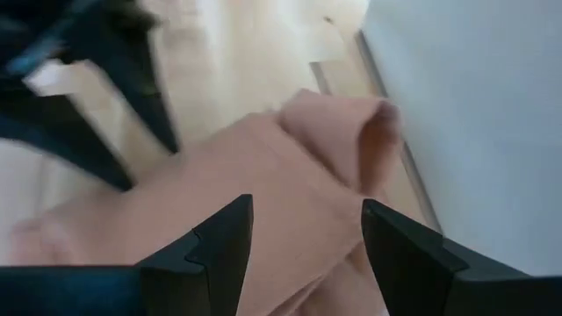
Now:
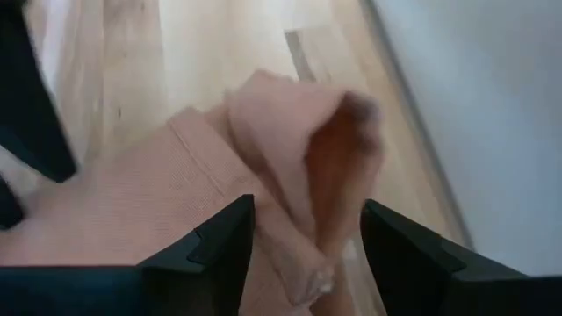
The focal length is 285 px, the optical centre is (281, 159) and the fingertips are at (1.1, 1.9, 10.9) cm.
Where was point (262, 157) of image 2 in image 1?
[317, 145]
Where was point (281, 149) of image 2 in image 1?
[335, 139]
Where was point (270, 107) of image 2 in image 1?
[324, 111]
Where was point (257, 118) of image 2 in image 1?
[311, 120]
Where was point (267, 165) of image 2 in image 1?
[322, 150]
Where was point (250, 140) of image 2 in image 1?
[305, 135]
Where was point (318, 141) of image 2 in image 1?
[362, 134]
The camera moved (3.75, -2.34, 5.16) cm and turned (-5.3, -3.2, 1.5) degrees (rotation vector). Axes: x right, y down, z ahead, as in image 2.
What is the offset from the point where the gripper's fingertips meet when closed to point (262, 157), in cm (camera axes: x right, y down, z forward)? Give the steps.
Same point in image 1: (317, 145)
Lens distortion: small
Without the rotation = (317, 145) rotated by (5.3, 3.2, -1.5) degrees = (333, 117)
Parallax in x = 333 - 262 = 71 px
Pixels from centre = 333 - 281 = 52 px
Depth = (focal length * move right - pixels from centre * move ahead) / parallax = (285 * 3.75 - 52 * 5.16) / 71 = (1068.75 - 268.32) / 71 = 800.43 / 71 = 11.3 cm
Right of the camera = (x - centre x) * depth / focal length = (262 - 281) * 11.3 / 285 = -0.8 cm
Down from the camera = (y - centre y) * depth / focal length = (157 - 159) * 11.3 / 285 = -0.1 cm
Offset = (right, down, depth) - fingertips = (-0.8, -0.1, 11.3) - (1.1, 1.9, 10.9) = (-1.9, -2.0, 0.4) cm
If I closed now, would that point be between the fingertips? maybe
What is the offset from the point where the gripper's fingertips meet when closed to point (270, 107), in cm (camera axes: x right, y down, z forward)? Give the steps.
Same point in image 1: (324, 111)
Lens distortion: small
Without the rotation = (324, 111) rotated by (5.3, 3.2, -1.5) degrees = (340, 81)
Parallax in x = 340 - 270 = 70 px
Pixels from centre = 340 - 281 = 59 px
Depth = (focal length * move right - pixels from centre * move ahead) / parallax = (285 * 3.75 - 59 * 5.16) / 70 = (1068.75 - 304.44) / 70 = 764.31 / 70 = 10.9 cm
Right of the camera = (x - centre x) * depth / focal length = (270 - 281) * 10.9 / 285 = -0.4 cm
Down from the camera = (y - centre y) * depth / focal length = (107 - 159) * 10.9 / 285 = -2.0 cm
Offset = (right, down, depth) - fingertips = (-0.4, -2.0, 10.9) - (1.1, 1.9, 10.9) = (-1.5, -3.9, 0.0) cm
If I closed now, would that point be between the fingertips? no
